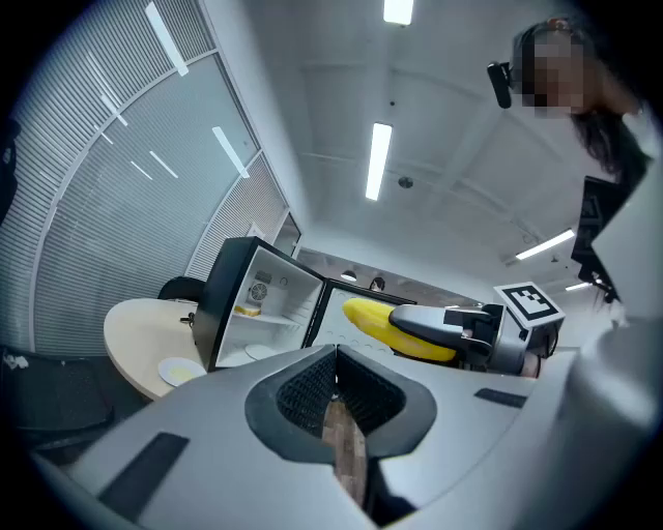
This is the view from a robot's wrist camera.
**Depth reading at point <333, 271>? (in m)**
3.88

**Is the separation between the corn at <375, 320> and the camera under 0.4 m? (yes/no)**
Yes

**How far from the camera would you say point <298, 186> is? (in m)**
2.50

